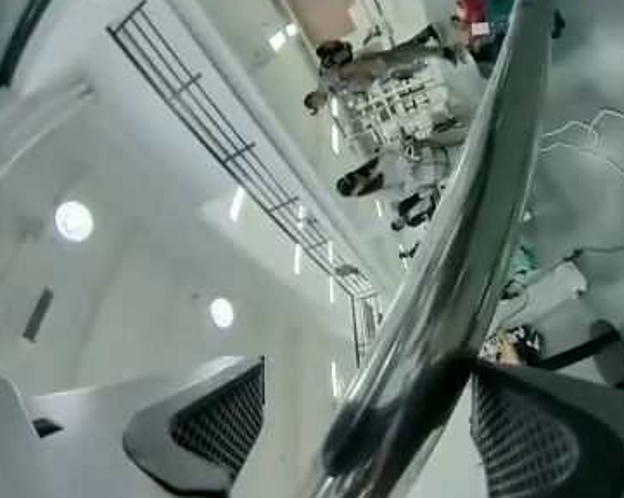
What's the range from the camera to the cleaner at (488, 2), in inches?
28.4 in
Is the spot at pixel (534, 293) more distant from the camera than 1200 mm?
yes
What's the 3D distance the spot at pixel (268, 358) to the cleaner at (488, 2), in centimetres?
723.7 cm
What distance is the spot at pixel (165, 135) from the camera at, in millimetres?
3929 mm
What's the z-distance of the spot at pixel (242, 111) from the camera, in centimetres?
335.8 cm
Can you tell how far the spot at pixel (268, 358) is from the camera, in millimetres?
6519 mm
